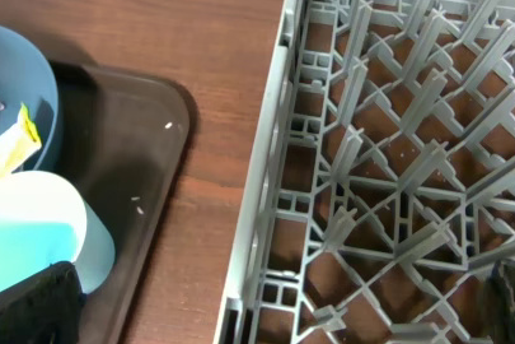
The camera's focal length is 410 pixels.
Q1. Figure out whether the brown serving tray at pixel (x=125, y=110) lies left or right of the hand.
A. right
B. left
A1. B. left

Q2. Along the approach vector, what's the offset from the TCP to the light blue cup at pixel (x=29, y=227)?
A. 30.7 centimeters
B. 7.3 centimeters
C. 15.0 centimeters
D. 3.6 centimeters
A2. C. 15.0 centimeters

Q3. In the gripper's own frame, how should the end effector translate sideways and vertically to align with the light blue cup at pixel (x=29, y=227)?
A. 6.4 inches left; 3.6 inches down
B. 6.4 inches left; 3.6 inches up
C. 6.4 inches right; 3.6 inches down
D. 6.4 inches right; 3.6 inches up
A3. A. 6.4 inches left; 3.6 inches down

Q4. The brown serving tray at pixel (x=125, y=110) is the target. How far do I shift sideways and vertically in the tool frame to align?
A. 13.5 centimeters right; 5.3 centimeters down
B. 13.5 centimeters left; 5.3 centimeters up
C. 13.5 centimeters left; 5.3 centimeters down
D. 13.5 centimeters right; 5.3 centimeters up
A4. C. 13.5 centimeters left; 5.3 centimeters down

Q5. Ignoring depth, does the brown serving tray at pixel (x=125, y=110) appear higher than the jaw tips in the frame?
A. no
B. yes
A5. B. yes

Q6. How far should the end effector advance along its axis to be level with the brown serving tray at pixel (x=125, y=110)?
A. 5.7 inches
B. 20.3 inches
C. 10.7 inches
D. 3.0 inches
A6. C. 10.7 inches

